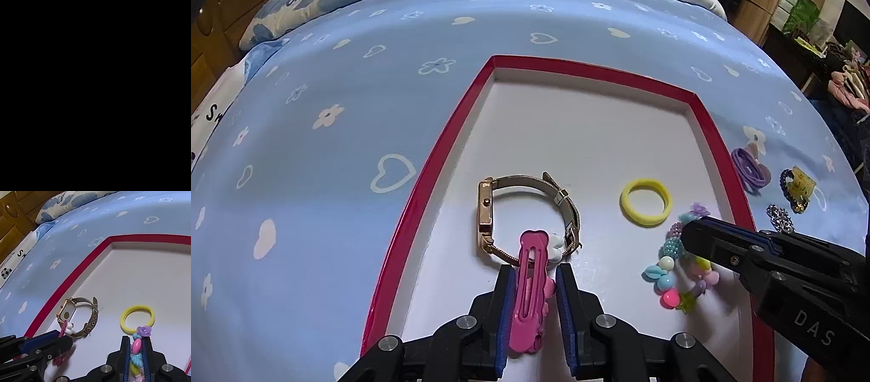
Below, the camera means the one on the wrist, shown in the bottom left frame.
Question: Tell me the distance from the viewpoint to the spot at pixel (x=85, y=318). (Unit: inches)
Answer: 7.7 inches

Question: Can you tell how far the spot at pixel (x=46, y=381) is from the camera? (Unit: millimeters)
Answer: 160 millimeters

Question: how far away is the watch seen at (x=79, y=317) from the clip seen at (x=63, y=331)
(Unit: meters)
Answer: 0.041 meters

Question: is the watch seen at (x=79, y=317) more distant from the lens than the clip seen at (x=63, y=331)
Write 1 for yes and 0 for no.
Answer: 1

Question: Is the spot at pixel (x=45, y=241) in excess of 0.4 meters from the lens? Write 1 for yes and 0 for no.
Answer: 1

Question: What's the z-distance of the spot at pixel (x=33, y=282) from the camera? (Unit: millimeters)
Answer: 427 millimeters

